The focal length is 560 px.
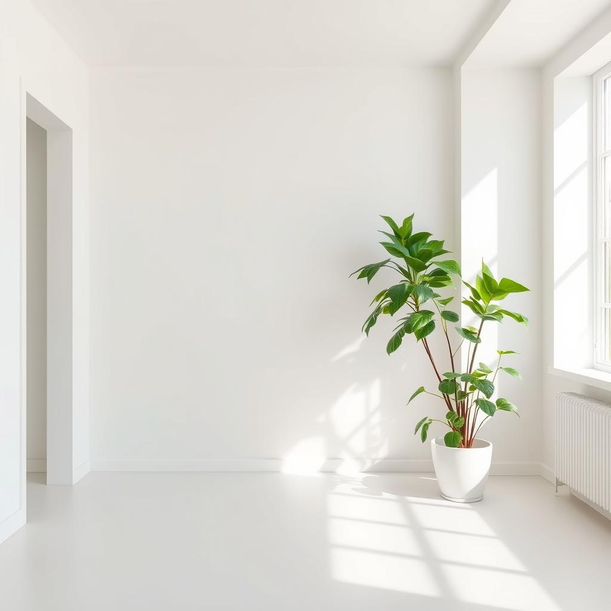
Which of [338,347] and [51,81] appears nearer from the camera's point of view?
[51,81]

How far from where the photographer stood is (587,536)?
273 cm

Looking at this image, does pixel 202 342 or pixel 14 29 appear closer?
pixel 14 29

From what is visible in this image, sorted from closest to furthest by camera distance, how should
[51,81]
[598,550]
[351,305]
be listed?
[598,550] < [51,81] < [351,305]

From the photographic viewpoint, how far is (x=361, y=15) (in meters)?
3.17

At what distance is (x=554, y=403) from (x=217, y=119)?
2.91 metres

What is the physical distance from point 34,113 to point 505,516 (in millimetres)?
3506

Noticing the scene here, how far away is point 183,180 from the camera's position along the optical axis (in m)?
3.85

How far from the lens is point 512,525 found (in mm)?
2861

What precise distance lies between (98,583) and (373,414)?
2.11 meters

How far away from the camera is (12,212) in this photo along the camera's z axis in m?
2.77

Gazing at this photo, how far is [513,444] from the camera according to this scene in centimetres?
375

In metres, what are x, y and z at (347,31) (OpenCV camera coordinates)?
(0.25, -1.65, 3.37)

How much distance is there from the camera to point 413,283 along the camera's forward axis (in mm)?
3324

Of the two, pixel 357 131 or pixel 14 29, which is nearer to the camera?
pixel 14 29

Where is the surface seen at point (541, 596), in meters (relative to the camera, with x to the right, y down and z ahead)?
(0.91, 1.12, 2.15)

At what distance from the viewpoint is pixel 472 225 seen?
372cm

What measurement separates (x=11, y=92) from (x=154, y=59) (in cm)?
123

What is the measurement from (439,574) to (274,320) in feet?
6.53

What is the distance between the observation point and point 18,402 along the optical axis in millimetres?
2820

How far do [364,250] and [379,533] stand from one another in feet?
6.08

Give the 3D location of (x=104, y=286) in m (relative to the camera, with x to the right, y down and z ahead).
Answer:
(-1.39, -0.13, 3.86)

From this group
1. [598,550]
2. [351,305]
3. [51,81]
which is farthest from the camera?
[351,305]
